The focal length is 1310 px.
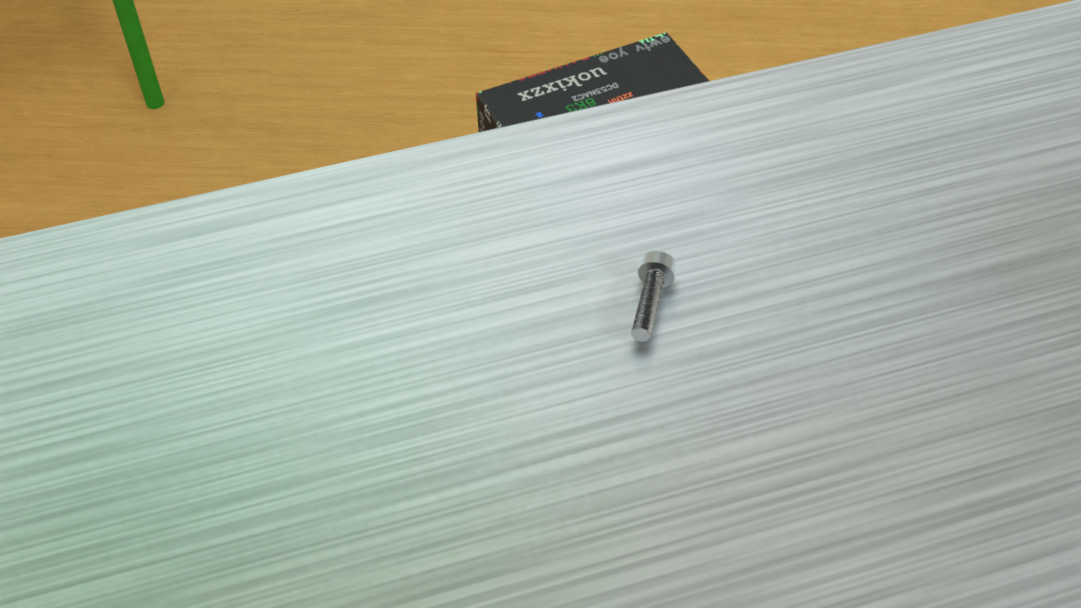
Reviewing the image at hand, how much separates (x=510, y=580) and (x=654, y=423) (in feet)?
0.138

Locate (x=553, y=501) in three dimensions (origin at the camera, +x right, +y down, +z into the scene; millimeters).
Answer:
(2, 35, 236)

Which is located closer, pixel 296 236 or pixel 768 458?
pixel 768 458

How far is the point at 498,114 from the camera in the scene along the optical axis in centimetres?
38.9

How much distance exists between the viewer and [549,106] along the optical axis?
39.1 centimetres

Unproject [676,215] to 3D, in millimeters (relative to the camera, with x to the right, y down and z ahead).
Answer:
(29, -19, 283)

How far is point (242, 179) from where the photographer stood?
6.223 ft

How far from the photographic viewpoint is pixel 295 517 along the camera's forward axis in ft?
0.770

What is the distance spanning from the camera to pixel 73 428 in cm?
24.9

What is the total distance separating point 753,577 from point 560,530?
34 mm

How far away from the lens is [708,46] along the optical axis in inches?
81.62

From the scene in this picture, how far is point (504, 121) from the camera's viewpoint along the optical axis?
1.271 ft

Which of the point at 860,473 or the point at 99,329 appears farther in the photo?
the point at 99,329

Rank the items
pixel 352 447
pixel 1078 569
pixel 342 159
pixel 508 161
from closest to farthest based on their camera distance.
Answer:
1. pixel 1078 569
2. pixel 352 447
3. pixel 508 161
4. pixel 342 159

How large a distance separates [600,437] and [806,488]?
3.8 centimetres

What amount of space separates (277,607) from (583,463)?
60 mm

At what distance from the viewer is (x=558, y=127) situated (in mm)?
302
